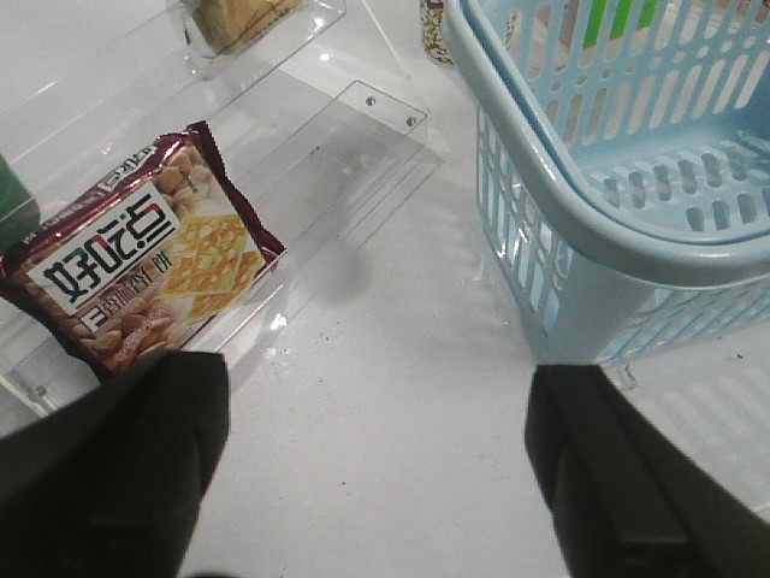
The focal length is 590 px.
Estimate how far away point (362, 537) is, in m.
0.34
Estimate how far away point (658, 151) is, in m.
0.49
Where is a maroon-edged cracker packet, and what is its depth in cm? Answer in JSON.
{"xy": [161, 246], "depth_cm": 35.4}
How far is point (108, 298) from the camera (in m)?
0.34
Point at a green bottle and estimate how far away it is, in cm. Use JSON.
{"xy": [19, 211], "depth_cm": 32.5}
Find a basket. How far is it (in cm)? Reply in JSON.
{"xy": [623, 137], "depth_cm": 47.5}
